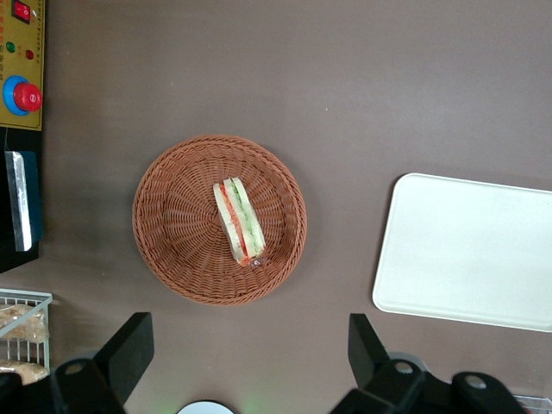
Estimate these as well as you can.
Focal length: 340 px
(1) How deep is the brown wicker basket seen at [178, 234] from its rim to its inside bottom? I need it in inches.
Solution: 1.7 in
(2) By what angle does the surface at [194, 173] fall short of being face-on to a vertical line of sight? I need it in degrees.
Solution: 2 deg
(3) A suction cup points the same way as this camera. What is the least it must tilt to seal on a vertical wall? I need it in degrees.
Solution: 79 deg
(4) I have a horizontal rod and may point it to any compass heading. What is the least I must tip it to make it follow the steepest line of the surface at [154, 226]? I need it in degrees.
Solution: 52 deg
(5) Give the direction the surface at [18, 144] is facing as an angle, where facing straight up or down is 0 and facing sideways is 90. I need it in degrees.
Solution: 82 deg
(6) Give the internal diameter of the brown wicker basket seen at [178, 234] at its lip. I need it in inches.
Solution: 10.9 in
